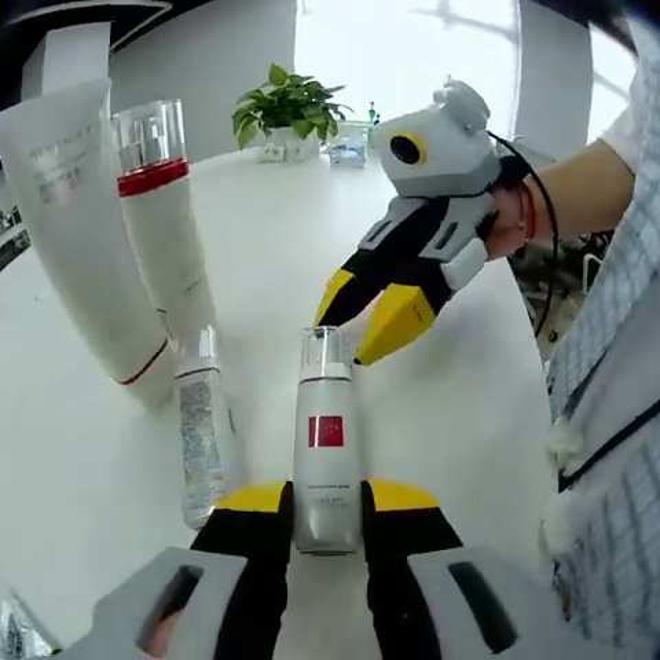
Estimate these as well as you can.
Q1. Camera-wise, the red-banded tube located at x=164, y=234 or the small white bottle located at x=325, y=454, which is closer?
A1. The small white bottle

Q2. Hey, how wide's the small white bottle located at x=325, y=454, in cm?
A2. 2.9cm

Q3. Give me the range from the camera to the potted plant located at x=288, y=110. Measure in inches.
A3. 27.1in

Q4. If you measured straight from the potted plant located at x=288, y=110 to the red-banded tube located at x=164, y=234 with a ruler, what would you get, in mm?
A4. 870mm

